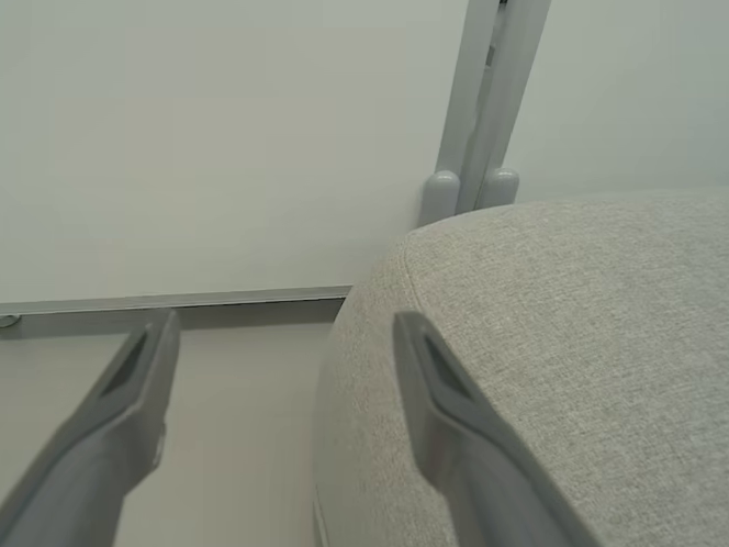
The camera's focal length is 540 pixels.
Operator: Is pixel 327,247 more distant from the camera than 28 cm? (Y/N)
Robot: Y.
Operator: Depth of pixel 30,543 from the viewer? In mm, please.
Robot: Roughly 56 mm.
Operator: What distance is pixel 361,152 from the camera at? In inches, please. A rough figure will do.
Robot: It's roughly 24 in from the lens.
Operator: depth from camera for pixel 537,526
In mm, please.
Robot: It's about 69 mm away.
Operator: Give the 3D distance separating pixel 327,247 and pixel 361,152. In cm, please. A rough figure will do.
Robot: It's about 13 cm.
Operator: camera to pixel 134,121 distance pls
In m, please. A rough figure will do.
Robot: It's about 0.52 m away.
